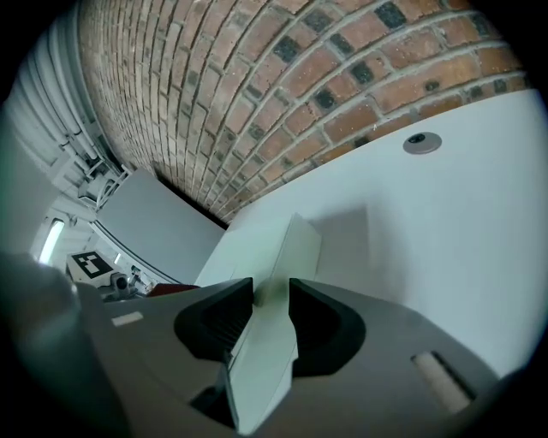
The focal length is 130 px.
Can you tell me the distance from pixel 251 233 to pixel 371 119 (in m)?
0.295

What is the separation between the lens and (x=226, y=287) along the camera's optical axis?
0.080 metres

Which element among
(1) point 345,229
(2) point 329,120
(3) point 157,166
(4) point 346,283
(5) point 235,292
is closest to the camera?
(5) point 235,292

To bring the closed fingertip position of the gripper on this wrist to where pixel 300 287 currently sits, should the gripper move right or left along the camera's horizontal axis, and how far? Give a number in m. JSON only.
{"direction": "right", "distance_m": 0.026}

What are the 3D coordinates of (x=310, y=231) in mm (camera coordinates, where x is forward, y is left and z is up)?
(148, -43, -17)

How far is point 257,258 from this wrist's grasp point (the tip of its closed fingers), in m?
0.026

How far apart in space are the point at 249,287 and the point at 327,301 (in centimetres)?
6.3

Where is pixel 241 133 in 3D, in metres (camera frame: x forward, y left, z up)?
(0.316, 0.088, 0.234)

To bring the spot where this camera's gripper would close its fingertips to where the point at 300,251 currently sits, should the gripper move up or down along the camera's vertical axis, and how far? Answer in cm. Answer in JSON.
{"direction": "up", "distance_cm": 1.9}

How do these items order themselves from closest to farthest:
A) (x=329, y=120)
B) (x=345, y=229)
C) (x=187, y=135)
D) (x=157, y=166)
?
(x=345, y=229)
(x=329, y=120)
(x=187, y=135)
(x=157, y=166)

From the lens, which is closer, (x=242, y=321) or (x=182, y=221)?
(x=242, y=321)

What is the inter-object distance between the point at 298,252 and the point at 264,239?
0.039 m

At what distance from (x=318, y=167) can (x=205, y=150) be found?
0.415m

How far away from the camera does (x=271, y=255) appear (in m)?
0.119

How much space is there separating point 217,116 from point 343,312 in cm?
45.2

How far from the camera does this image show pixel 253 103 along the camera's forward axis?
0.781ft

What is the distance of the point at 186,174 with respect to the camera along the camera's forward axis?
25.33 inches

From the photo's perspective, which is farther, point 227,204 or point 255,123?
point 227,204

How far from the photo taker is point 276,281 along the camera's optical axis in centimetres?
10.6

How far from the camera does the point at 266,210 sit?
0.390 m

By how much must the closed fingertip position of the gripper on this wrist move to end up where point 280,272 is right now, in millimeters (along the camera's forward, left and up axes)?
(4, -13, 4)

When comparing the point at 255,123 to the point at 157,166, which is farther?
the point at 157,166

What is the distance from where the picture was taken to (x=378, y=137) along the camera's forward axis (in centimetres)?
19.2

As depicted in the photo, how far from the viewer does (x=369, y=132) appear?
0.194 m

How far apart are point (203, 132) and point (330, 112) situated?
1.263 feet

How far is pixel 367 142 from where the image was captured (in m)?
0.211

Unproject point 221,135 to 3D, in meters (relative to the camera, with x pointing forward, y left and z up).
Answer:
(0.345, 0.162, 0.253)
